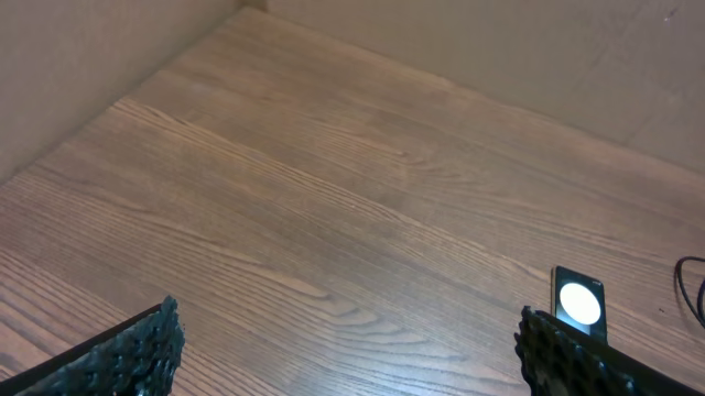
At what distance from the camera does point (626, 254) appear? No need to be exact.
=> 22 inches or so.
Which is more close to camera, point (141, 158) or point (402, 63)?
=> Point (141, 158) sits closer.
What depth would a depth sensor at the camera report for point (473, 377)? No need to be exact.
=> Looks like 16 inches.
